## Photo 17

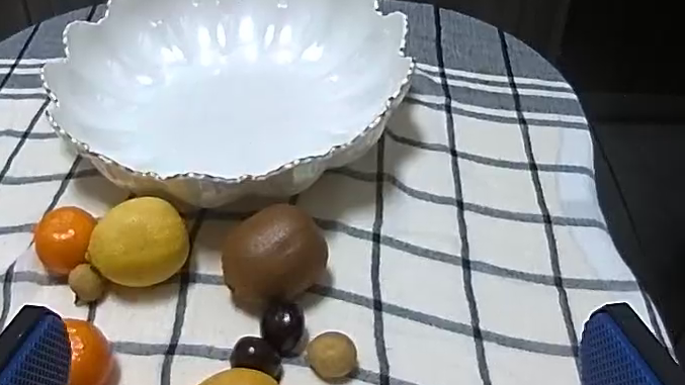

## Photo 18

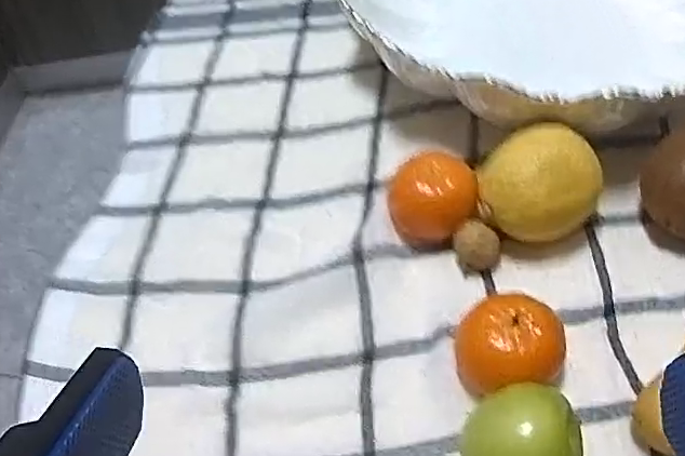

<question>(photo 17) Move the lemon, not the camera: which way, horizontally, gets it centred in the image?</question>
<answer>right</answer>
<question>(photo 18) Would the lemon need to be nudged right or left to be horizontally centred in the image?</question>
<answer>left</answer>
